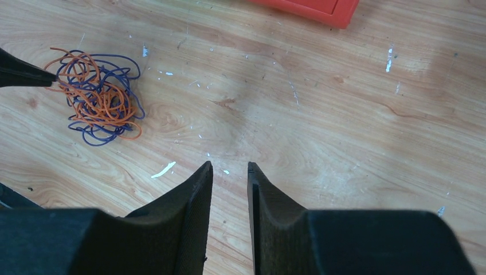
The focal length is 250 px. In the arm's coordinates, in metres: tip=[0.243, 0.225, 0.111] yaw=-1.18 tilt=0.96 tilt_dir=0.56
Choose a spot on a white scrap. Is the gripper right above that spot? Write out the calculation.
White scrap: pixel (171, 164)
Where the gripper would land: (257, 163)
Gap right in the picture ≈ -0.095 m
Gap up in the picture ≈ -0.003 m
Picture right, in the arm's axes = (cos(yaw), sin(yaw)) = (cos(-1.18), sin(-1.18)) = (0.381, -0.925)
Picture up, in the arm's axes = (-sin(yaw), cos(yaw)) = (0.925, 0.381)
Move = gap right × picture right + gap up × picture up = -0.095 × (0.381, -0.925) + (-0.003) × (0.925, 0.381) = (-0.039, 0.087) m
Target = tip + move = (0.243, 0.225) + (-0.039, 0.087) = (0.204, 0.312) m
Distance to move = √((-0.039)² + 0.087²) = 0.095 m
Lined up (within 0.02 m)? 0.095 ≥ 0.02, so no
